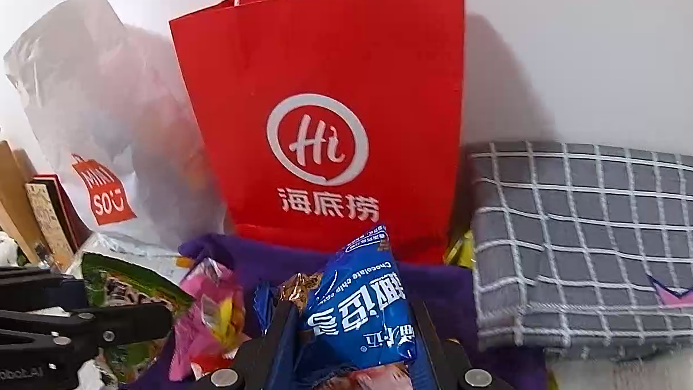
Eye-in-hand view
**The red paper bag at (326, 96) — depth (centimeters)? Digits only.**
24.6

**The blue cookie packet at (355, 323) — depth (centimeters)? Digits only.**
10.5

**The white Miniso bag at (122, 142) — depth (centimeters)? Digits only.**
28.2

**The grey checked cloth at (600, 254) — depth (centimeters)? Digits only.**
28.0

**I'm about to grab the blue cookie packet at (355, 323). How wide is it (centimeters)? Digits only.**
3.5

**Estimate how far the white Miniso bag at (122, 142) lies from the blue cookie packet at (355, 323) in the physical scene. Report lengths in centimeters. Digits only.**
30.3

